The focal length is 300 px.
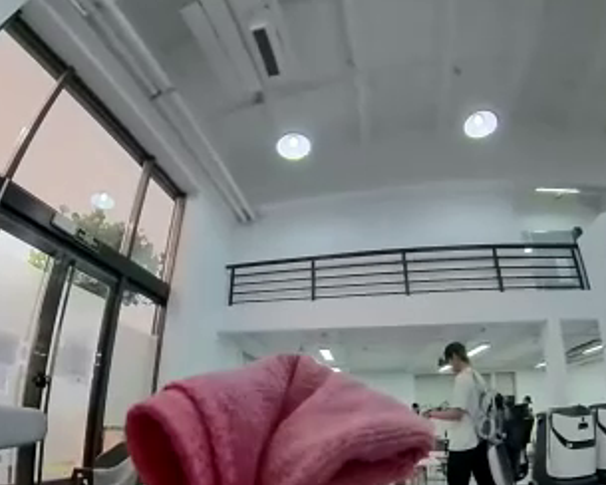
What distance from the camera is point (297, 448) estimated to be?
66 mm

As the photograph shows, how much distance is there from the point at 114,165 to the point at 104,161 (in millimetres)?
160

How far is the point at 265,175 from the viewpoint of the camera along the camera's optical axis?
5.148 m

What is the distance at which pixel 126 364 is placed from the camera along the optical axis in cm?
299.1

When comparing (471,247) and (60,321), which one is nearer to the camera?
(60,321)

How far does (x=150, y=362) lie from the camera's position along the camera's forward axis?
133.64 inches

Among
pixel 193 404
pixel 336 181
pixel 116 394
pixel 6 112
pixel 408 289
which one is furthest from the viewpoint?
pixel 336 181

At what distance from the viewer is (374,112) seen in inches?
172.65

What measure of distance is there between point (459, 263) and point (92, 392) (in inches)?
202.52

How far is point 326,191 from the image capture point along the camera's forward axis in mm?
5442

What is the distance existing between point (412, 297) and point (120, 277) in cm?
390.1

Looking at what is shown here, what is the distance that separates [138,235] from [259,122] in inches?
92.07

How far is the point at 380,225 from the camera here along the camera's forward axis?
4.877m

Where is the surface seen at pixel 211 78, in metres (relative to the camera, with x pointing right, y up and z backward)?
(-1.099, 2.179, -3.770)

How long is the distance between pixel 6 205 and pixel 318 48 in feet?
12.375

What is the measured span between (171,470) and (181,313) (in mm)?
4117

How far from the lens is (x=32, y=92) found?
237.0 cm

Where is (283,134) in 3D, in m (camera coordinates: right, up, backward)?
(-0.268, 1.626, -4.598)

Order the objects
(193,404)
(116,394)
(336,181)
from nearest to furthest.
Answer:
(193,404)
(116,394)
(336,181)

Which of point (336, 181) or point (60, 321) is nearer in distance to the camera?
point (60, 321)

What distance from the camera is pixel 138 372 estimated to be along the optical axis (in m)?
3.140

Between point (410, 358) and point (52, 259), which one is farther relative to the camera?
point (410, 358)

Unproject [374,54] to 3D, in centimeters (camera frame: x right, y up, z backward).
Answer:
(93.6, 239.3, -374.9)
